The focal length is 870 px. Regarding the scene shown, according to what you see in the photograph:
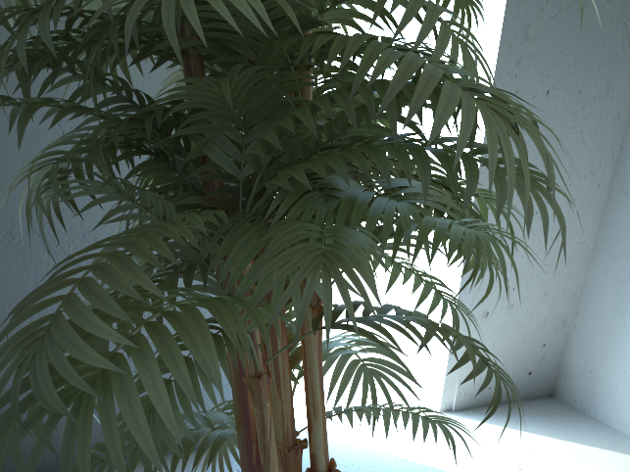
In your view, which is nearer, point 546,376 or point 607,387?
point 607,387

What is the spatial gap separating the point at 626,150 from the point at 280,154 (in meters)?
1.75

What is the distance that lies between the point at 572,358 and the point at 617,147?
2.78 ft

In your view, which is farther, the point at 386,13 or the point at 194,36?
the point at 194,36

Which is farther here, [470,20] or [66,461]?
[470,20]

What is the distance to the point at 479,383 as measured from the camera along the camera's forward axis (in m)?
3.09

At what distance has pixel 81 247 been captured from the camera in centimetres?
240

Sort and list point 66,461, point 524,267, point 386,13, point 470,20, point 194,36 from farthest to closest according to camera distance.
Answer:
point 524,267, point 470,20, point 194,36, point 386,13, point 66,461

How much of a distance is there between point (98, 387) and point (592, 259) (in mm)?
2307

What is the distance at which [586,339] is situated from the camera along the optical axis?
9.43 ft

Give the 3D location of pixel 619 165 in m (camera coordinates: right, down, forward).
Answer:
(0.91, -0.21, 2.53)

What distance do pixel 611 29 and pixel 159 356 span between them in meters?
1.70

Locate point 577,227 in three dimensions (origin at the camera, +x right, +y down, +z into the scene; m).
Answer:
(0.83, -0.03, 2.69)

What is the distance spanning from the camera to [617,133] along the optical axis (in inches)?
97.5

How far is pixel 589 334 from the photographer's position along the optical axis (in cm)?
285

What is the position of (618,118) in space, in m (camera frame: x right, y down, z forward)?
(0.88, -0.34, 2.44)

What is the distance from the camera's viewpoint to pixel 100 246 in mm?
839

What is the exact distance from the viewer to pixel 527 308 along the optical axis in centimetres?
288

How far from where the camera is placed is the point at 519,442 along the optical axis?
2710mm

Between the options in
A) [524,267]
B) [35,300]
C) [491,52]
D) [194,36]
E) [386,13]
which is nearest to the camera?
[35,300]

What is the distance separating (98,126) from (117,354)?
1.20 ft

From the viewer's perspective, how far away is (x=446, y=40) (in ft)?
2.92

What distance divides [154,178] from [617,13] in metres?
1.47
